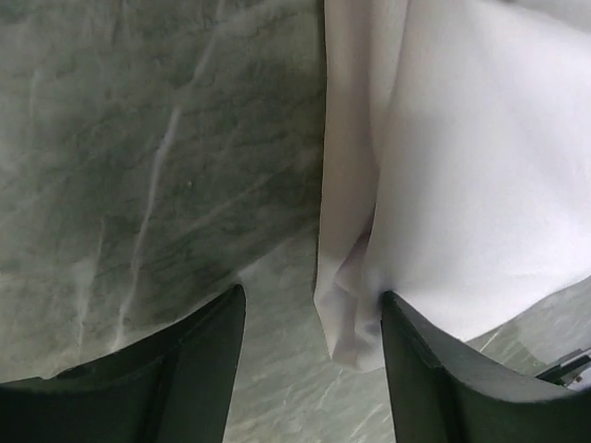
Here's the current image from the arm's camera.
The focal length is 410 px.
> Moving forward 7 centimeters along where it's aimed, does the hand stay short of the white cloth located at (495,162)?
No
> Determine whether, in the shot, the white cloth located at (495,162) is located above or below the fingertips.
Above
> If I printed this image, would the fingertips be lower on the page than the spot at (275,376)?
No
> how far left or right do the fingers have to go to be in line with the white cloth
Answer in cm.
6.2 centimeters to the right
